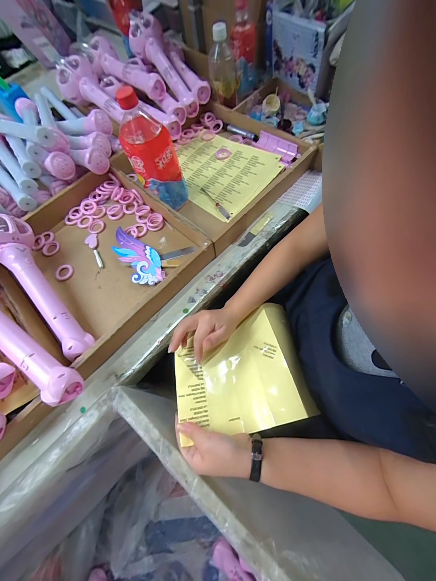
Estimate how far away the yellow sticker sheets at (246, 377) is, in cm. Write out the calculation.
Endpoints: (177, 415), (301, 371)
Physical size ≈ 24.0 cm
Size in pixels = sqrt((301 - 177)^2 + (415 - 371)^2) = 132 px
Focal length ≈ 220 px
Distance = focal length * physical size / size in pixels = 220 * 24.0 / 132 = 40.0 cm
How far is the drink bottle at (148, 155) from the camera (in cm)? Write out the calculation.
Endpoints: (118, 88), (180, 207)
Physical size ≈ 26.9 cm
Size in pixels = sqrt((180 - 118)^2 + (207 - 88)^2) = 134 px
Distance = focal length * physical size / size in pixels = 220 * 26.9 / 134 = 44.2 cm
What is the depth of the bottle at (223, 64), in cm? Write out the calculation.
Endpoints: (219, 21), (225, 106)
Physical size ≈ 22.7 cm
Size in pixels = sqrt((225 - 219)^2 + (106 - 21)^2) = 85 px
Distance = focal length * physical size / size in pixels = 220 * 22.7 / 85 = 58.8 cm
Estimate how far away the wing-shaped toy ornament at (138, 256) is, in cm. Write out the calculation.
Endpoints: (119, 226), (155, 284)
Physical size ≈ 14.7 cm
Size in pixels = sqrt((155 - 119)^2 + (284 - 226)^2) = 68 px
Distance = focal length * physical size / size in pixels = 220 * 14.7 / 68 = 47.6 cm
